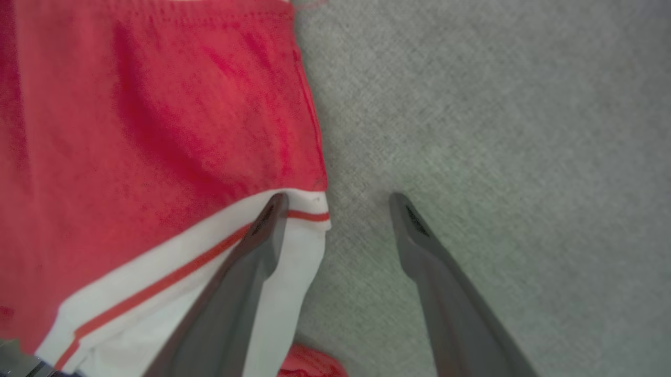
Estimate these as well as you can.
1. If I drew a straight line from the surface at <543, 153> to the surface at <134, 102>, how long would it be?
Roughly 15.3cm
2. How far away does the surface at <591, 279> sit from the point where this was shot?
Roughly 11.0cm
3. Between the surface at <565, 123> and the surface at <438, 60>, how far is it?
Roughly 5.5cm
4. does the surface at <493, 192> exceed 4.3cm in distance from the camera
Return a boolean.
True
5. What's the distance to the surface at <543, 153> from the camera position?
Roughly 9.5cm
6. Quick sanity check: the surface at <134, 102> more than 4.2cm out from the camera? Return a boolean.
True
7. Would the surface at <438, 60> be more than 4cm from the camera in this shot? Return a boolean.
True
